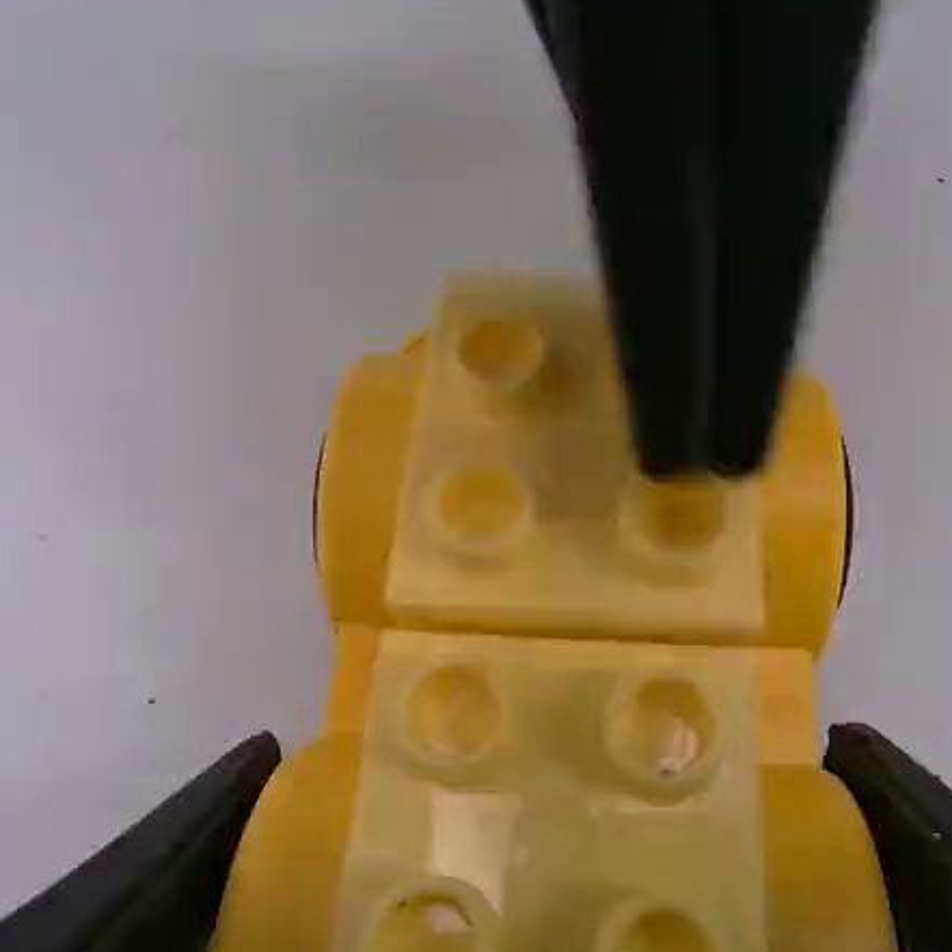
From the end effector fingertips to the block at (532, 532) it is 3.5 centimetres.
